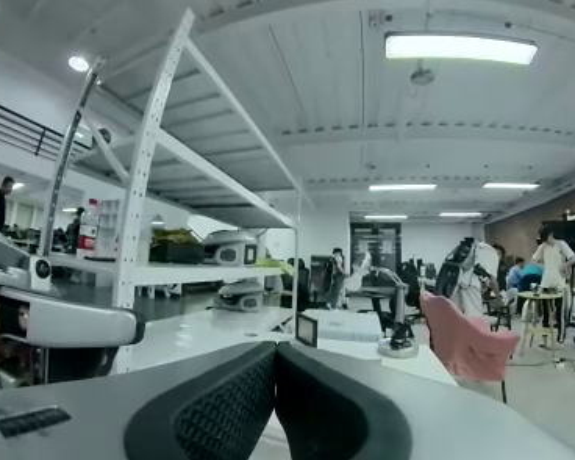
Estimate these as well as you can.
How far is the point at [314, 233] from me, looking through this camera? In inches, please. ~213.5 inches
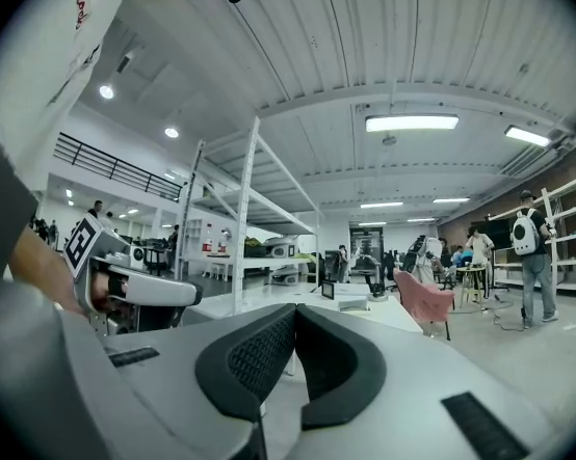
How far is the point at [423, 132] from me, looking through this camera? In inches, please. ~66.3 inches
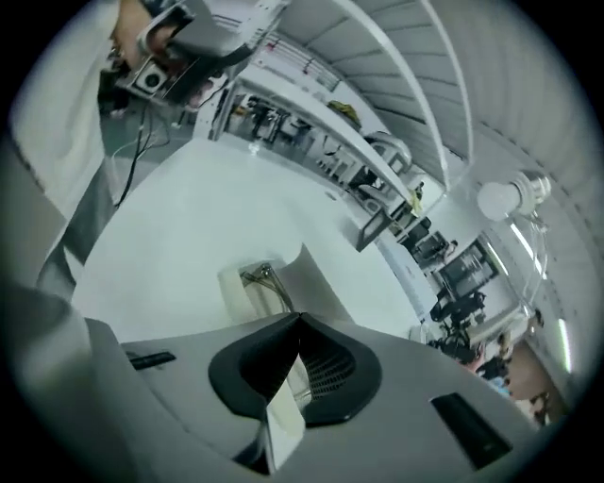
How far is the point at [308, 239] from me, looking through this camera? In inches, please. ~10.5 inches
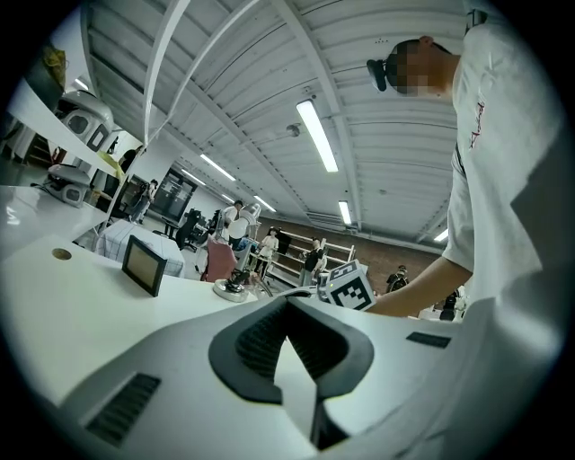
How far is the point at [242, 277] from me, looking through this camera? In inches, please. ~20.2 inches
